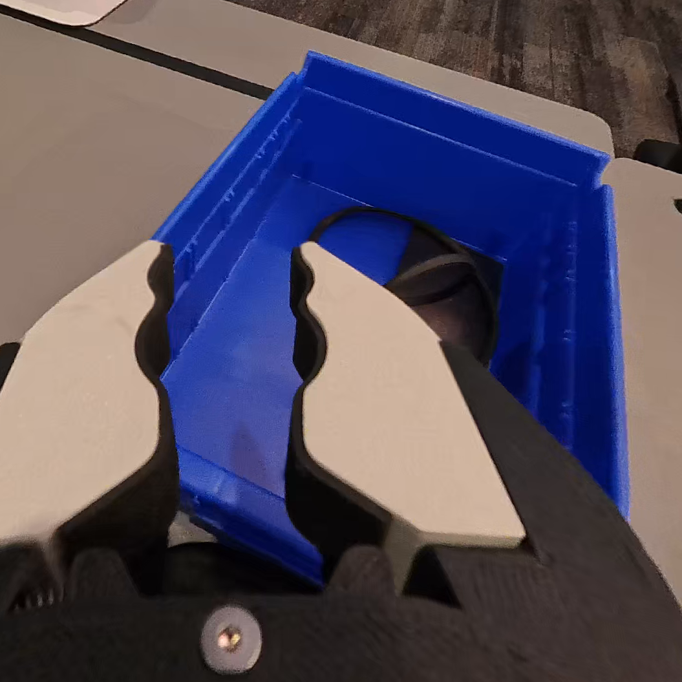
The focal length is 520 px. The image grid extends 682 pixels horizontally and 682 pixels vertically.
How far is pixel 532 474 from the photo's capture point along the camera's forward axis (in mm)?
80

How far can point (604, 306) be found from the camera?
0.948 feet

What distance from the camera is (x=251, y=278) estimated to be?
0.354 meters

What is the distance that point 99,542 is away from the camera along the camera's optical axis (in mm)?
66

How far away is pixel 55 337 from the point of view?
87 mm

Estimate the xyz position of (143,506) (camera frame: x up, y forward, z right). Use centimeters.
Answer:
(-2.2, 7.0, -2.8)

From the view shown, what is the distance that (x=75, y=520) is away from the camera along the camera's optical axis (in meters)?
0.062

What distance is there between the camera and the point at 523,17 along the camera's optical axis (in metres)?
2.554

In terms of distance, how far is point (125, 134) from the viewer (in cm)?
40.3

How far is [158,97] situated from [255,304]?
24.9 centimetres

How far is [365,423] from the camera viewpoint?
8.2cm

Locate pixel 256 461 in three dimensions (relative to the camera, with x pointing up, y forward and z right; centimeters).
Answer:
(-6.5, 29.3, -5.0)

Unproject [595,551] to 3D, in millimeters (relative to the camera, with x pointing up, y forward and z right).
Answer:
(-24, 72, 28)
